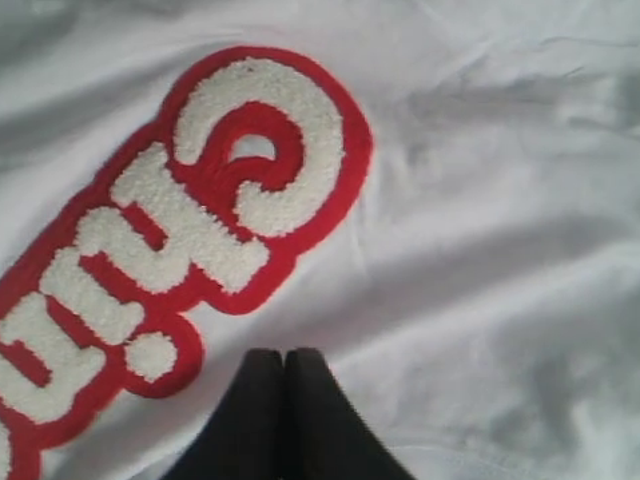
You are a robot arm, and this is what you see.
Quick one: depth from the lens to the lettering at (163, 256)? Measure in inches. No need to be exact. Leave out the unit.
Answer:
10
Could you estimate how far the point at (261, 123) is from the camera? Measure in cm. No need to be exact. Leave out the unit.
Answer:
25
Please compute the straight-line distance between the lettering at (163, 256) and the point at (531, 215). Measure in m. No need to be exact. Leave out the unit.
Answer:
0.14
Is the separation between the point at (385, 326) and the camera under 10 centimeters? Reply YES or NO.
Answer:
NO
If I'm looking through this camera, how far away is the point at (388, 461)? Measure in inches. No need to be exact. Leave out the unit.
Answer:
3
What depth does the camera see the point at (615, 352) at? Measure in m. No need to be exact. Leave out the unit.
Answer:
0.25
